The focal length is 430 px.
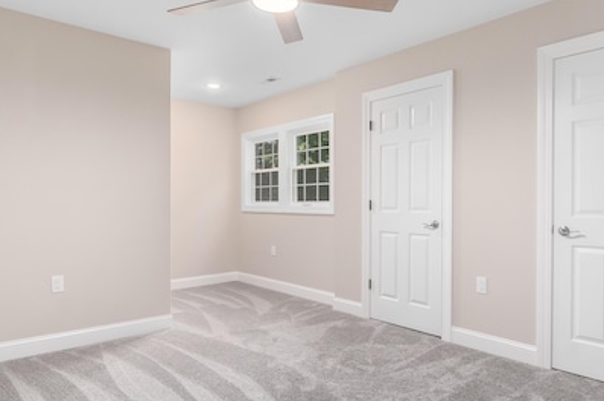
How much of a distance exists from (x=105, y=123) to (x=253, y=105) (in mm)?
2691

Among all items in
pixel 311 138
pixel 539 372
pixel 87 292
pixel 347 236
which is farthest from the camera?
pixel 311 138

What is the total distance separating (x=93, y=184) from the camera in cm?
359

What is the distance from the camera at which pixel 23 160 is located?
3.27m

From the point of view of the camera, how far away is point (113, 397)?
252cm

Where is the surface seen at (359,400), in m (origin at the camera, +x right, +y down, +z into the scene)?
(0.34, 1.15, 2.43)

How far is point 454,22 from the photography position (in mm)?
3281

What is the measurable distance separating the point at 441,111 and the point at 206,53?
222cm

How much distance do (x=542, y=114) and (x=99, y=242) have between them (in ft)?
11.6

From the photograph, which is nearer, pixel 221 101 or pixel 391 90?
pixel 391 90

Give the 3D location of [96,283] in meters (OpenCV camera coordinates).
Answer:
(-1.68, 0.68, 3.59)

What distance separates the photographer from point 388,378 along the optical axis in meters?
2.73

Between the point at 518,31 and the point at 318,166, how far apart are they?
2610 mm

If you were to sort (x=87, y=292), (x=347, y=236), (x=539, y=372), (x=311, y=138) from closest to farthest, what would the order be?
(x=539, y=372) → (x=87, y=292) → (x=347, y=236) → (x=311, y=138)

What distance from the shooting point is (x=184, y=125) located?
5.85 m

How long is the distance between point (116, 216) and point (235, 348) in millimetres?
1510

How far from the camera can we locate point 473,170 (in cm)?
334

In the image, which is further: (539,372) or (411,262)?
(411,262)

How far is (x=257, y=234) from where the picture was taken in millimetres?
5932

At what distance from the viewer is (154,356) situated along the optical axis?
10.5ft

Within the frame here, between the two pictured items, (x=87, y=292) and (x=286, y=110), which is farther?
(x=286, y=110)

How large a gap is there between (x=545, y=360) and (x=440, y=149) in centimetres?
177

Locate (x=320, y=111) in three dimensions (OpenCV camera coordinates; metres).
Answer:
(0.23, -1.04, 5.02)
